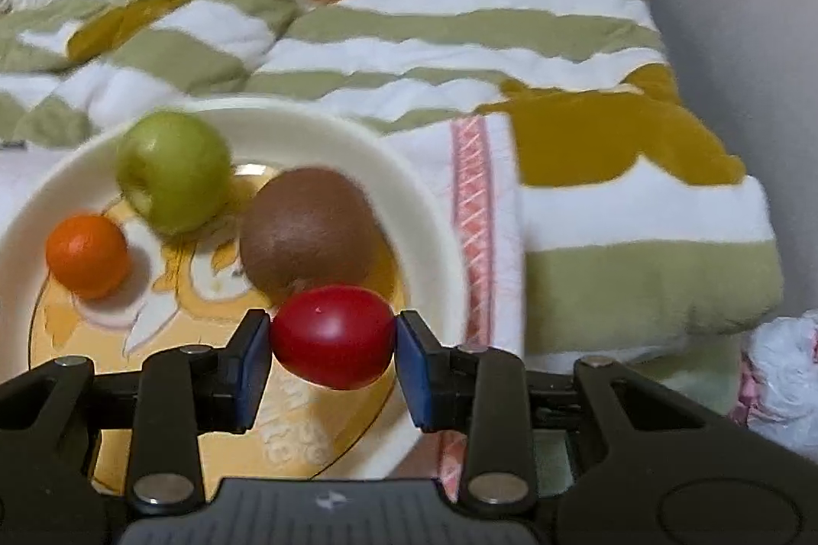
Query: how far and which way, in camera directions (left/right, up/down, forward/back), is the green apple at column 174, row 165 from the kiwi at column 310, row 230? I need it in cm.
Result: 5.5 centimeters left, 2.4 centimeters up, 2.0 centimeters forward
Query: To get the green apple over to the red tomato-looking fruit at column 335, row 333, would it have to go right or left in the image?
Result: right
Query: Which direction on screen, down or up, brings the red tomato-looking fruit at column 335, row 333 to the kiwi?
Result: up
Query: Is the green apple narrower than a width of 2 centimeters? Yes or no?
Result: no
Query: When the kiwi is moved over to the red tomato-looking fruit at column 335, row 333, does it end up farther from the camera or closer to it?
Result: closer
